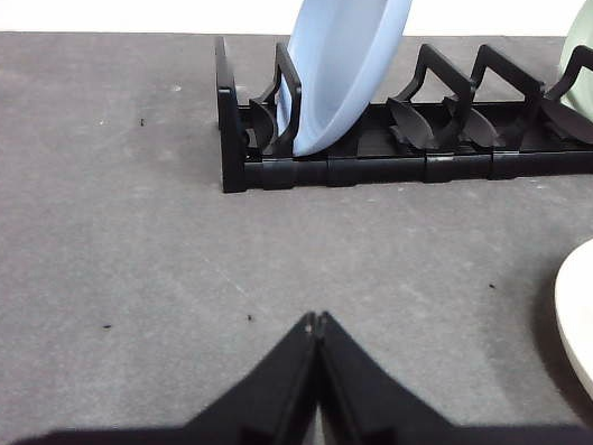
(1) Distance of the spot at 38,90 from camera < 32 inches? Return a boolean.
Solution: True
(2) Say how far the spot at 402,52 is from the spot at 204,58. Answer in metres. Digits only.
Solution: 0.263
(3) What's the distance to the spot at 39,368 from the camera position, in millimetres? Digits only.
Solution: 246
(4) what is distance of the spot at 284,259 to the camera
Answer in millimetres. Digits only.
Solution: 318
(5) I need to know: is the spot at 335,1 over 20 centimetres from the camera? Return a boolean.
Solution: True
